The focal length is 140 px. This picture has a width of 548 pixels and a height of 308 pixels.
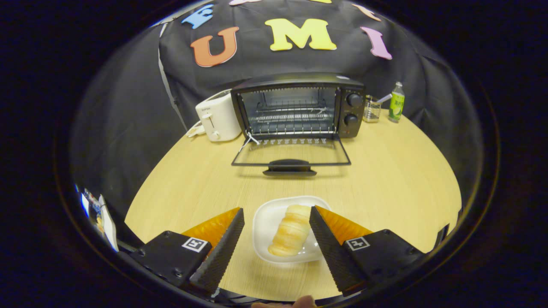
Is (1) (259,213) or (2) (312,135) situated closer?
(1) (259,213)

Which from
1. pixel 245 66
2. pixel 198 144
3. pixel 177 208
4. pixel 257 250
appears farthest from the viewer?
pixel 245 66

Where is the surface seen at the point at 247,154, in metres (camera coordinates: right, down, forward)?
(-0.086, -0.006, 0.380)

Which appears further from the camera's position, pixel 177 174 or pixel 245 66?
pixel 245 66

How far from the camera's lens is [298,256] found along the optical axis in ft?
0.508

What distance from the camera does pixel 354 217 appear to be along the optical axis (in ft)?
0.640

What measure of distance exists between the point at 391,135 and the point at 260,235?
0.530 metres

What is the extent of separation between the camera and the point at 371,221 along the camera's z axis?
0.585 feet

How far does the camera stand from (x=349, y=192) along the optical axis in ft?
0.791

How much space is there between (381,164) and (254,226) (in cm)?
33.5

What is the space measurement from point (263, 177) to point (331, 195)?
0.507 feet

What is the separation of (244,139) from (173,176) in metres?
0.287

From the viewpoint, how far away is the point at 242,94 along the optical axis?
0.318m

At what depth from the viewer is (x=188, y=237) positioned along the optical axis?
62 mm

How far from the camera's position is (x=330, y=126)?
0.381 meters

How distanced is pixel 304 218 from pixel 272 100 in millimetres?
519

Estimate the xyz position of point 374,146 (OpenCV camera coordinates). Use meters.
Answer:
(0.290, -0.035, 0.337)

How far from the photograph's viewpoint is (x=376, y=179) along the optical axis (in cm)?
24.8

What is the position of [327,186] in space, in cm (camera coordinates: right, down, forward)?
(10.1, 7.1, 26.3)

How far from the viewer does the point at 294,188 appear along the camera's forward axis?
0.273 metres

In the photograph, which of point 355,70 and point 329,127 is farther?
point 355,70

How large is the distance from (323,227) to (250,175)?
0.242m

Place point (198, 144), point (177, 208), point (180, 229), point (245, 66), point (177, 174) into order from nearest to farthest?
point (180, 229) → point (177, 208) → point (177, 174) → point (198, 144) → point (245, 66)
